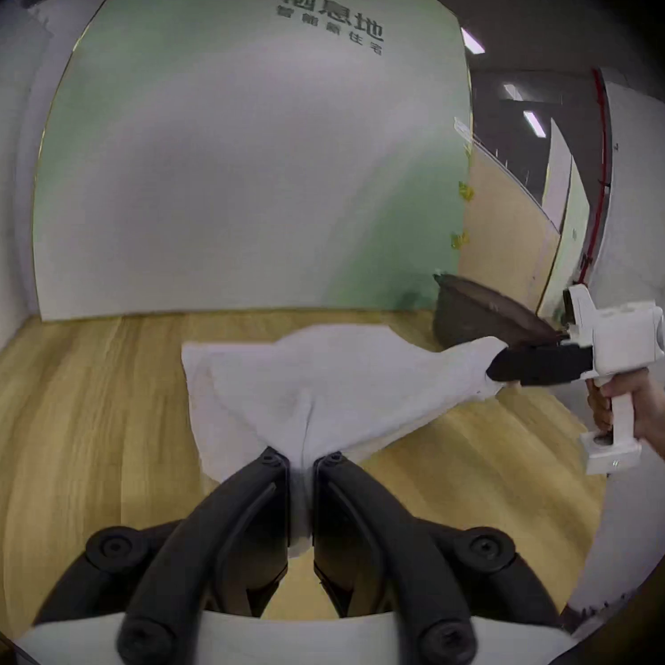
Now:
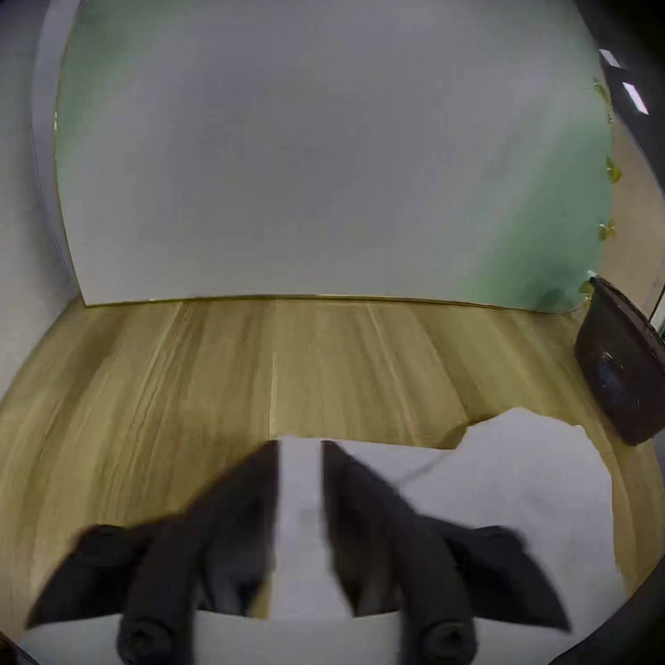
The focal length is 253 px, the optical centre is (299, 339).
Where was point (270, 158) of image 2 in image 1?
[188, 215]
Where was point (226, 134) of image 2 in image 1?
[161, 198]
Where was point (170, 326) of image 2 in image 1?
[114, 334]
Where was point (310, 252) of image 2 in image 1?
[213, 279]
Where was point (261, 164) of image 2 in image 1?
[182, 220]
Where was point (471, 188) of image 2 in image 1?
[325, 227]
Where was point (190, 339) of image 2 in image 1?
[132, 339]
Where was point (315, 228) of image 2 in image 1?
[216, 262]
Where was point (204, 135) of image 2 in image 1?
[146, 197]
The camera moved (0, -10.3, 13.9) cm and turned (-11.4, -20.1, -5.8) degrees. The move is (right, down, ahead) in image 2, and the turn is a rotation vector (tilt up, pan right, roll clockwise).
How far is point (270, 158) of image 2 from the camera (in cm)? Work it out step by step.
Same point in image 1: (188, 215)
Lens distortion: too large to triangulate
Depth by eye ≈ 25.3 cm
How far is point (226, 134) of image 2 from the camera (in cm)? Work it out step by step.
Same point in image 1: (161, 198)
Lens distortion: too large to triangulate
Depth by eye ≈ 23.0 cm
